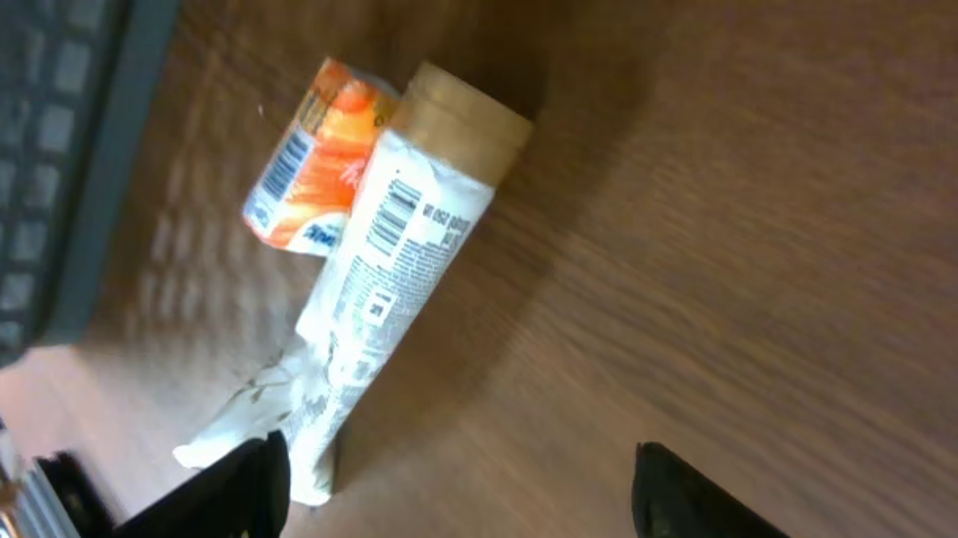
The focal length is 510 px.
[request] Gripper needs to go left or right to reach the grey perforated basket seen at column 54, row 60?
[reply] left
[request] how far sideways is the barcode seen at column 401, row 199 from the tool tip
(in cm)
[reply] left by 1.7 centimeters
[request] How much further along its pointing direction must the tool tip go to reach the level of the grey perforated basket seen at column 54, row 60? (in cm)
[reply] approximately 22.5 centimeters
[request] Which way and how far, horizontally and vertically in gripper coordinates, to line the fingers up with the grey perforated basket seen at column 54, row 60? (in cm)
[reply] left by 21.4 centimeters, then up by 6.6 centimeters
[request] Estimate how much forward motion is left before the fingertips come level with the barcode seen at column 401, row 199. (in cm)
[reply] approximately 10.3 centimeters
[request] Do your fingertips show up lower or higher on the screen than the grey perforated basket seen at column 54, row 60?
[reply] lower
